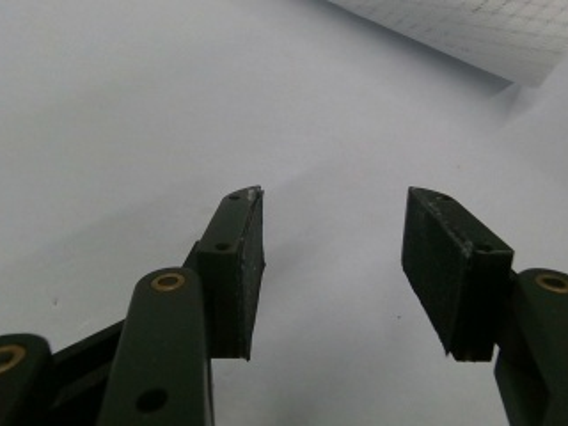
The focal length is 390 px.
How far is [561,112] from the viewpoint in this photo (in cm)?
19.7

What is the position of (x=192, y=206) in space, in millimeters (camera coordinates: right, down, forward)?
(-34, -2, 145)

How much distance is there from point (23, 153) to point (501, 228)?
0.193 meters

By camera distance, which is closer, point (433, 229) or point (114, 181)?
point (433, 229)

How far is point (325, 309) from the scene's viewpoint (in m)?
0.139

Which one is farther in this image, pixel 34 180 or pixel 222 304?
pixel 34 180

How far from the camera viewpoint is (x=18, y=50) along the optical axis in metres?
0.158

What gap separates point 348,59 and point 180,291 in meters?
0.152

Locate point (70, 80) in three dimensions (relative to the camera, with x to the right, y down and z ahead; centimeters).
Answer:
(-8.5, -5.3, 15.6)

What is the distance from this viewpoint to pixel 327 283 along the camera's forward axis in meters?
0.143

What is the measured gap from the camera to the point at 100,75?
0.522 feet

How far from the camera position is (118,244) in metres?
0.136

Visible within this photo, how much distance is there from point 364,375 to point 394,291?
33mm

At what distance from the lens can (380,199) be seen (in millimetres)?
159

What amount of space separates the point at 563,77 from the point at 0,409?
10.53 inches

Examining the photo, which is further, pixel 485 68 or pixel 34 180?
pixel 485 68

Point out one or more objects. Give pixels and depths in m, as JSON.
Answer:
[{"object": "cloth", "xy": [490, 36], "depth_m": 0.172}]

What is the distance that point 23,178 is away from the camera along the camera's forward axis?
139mm
